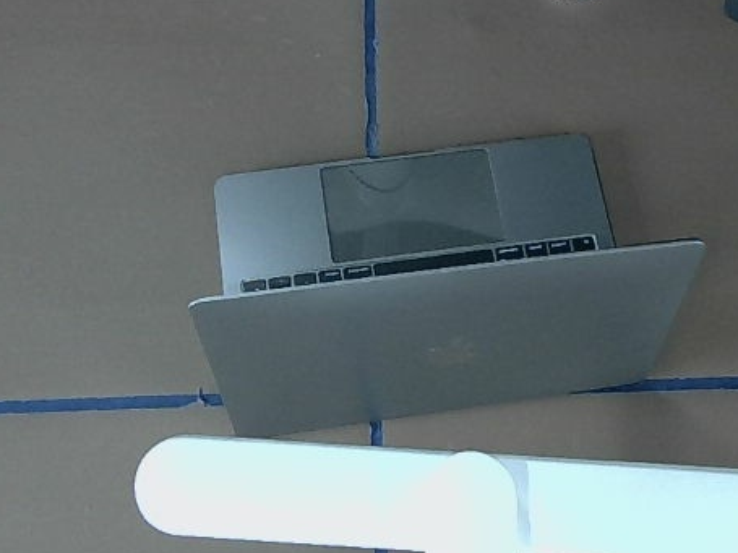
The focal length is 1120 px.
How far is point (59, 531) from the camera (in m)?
0.785
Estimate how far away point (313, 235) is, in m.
0.878
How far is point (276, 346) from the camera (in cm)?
68.6
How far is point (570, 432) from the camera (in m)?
0.831
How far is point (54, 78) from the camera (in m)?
0.933
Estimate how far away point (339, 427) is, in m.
0.814
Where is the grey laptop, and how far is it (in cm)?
(383, 291), 65.3 cm
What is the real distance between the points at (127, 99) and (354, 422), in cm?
33.8
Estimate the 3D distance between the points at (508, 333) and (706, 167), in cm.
29.9
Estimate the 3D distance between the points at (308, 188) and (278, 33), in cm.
16.1
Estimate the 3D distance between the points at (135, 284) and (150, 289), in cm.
1.3
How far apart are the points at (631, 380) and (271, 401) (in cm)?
27.1
